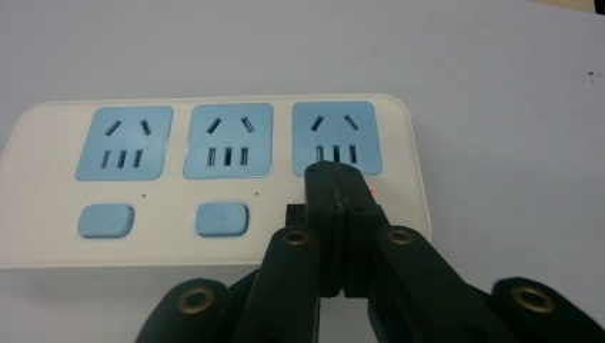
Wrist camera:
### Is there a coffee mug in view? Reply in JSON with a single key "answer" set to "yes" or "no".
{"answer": "no"}

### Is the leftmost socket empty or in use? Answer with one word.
Empty

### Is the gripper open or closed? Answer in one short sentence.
The gripper is closed.

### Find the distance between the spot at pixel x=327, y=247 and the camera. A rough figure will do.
8 centimetres

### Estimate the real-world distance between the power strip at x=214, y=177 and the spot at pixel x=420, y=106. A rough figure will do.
11 centimetres

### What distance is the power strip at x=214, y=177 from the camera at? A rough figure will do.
12 centimetres

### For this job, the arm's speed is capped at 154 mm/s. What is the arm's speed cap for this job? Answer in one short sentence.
The arm's speed cap is 154 mm/s.

